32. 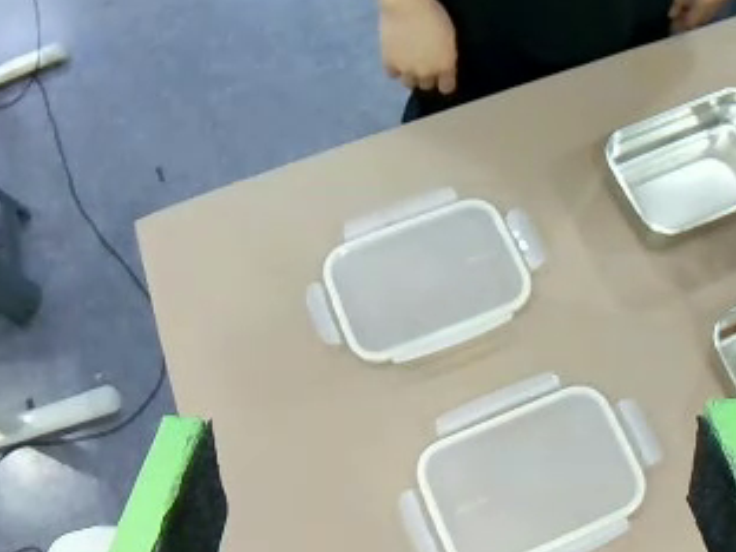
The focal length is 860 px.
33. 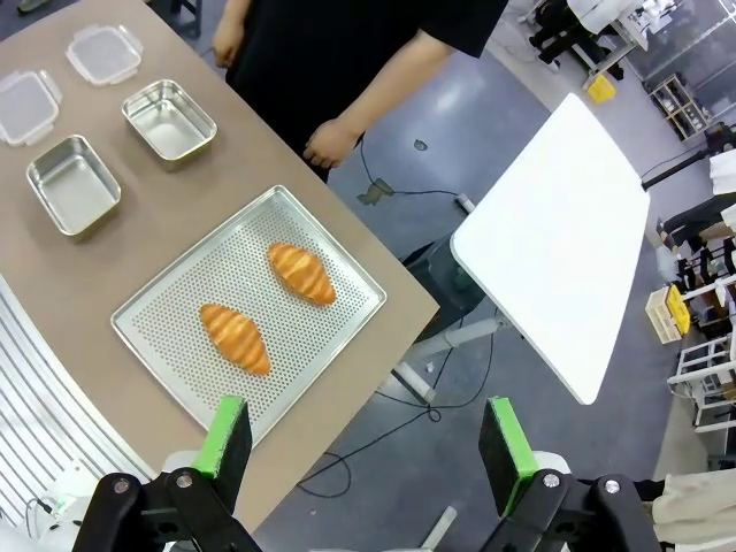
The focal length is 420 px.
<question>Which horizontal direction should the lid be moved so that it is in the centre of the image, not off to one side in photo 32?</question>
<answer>left</answer>
